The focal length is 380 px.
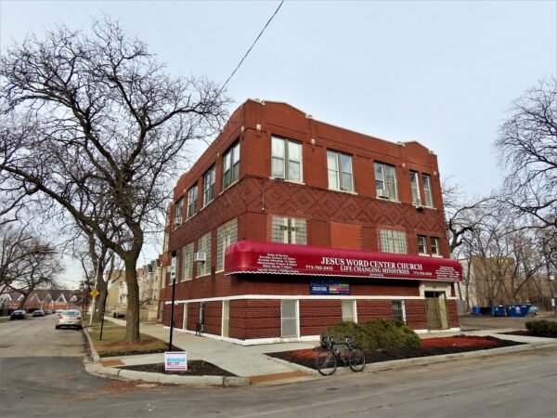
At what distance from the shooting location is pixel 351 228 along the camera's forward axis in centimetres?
2027

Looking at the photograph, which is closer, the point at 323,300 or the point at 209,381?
the point at 209,381

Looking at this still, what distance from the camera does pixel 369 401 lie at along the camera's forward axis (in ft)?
24.4

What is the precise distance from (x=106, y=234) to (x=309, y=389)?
44.0ft

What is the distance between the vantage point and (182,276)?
27.5m

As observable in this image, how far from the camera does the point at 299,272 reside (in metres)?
16.9

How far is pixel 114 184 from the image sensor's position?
17.2 m

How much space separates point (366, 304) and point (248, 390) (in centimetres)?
1172

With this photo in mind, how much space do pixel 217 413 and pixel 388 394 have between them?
12.0 ft

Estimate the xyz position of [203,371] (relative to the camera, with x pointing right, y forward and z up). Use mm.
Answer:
(-2070, 10555, -4487)

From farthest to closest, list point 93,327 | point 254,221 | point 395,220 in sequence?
point 93,327 → point 395,220 → point 254,221

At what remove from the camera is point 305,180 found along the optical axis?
768 inches

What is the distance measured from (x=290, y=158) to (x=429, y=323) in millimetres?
12568

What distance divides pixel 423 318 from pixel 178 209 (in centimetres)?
2028

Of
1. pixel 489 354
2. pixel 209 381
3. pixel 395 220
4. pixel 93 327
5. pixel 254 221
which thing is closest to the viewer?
pixel 209 381

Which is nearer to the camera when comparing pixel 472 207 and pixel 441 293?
pixel 441 293

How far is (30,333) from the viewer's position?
87.2 ft

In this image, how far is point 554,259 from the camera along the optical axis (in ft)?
154

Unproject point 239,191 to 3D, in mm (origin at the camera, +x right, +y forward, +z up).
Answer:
(-1912, 18469, 832)

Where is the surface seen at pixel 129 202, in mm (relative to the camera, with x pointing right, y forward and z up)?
(-6298, 16109, 294)

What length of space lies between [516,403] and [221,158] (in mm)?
17980

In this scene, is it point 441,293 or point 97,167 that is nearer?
point 97,167

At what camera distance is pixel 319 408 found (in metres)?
7.05
